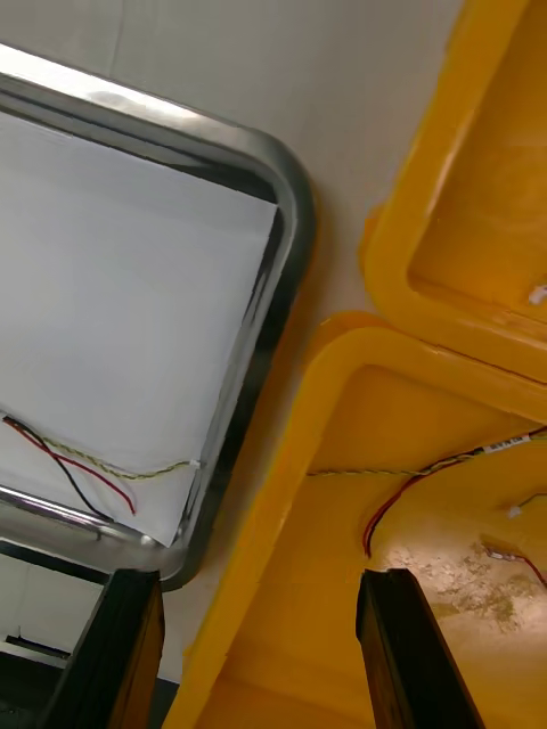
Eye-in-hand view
distance from camera to the spot at pixel x=508, y=259, in cm? Tell me briefly.
=> Maybe 22.3 cm.
How much distance separates the camera from the spot at pixel x=364, y=333, in cm? Tell me briefly.
=> Roughly 17.2 cm.
From the camera's point of view, is the spot at pixel x=107, y=107 or the spot at pixel x=401, y=391 farther away? Tell me briefly.
=> Farther: the spot at pixel x=401, y=391
How much distance separates the camera from the spot at pixel x=519, y=55, in cm? Tell me briefly.
=> 19.5 cm.
Estimate the distance between the camera and the spot at pixel x=235, y=232. [cm] Tell me briefly.
=> 22.6 cm from the camera.
From this vantage point, how far off is the spot at pixel x=56, y=400, in cm? Tell me briefly.
=> Roughly 25.9 cm from the viewpoint.
